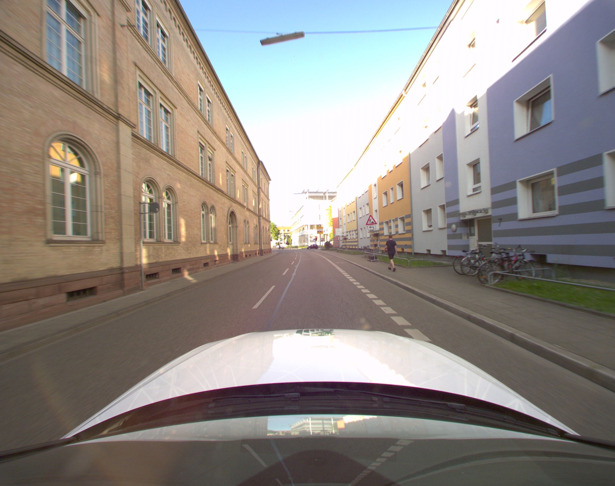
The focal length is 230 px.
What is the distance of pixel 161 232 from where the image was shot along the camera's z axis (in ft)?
34.4

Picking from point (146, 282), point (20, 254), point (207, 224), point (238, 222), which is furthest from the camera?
point (238, 222)

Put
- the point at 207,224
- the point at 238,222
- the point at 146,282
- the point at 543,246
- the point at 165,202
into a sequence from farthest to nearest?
the point at 238,222, the point at 207,224, the point at 165,202, the point at 146,282, the point at 543,246

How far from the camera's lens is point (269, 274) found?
11.8 meters

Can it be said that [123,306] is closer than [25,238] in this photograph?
No

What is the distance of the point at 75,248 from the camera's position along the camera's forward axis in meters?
6.18

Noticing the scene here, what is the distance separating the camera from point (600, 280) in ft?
19.1

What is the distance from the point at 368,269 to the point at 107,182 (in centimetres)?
1133

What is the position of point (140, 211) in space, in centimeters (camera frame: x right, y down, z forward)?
(-681, -119, 913)

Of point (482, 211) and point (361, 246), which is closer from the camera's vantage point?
point (482, 211)

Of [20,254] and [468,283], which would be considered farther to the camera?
[468,283]

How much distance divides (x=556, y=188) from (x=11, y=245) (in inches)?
538

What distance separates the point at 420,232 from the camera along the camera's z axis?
15508 millimetres

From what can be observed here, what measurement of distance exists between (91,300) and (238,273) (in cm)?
709

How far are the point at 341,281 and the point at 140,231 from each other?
25.5 feet

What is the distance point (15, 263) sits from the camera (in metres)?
4.83

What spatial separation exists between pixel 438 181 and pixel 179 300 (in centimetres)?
1377

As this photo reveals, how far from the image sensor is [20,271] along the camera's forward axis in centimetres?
495

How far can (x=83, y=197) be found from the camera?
6793 millimetres

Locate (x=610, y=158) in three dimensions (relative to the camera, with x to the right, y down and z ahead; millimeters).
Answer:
(7315, -1998, 5637)

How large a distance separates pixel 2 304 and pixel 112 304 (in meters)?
2.01

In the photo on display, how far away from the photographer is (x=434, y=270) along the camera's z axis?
10.1 m

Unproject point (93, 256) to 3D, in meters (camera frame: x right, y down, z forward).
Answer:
(-6.35, 0.42, 6.69)
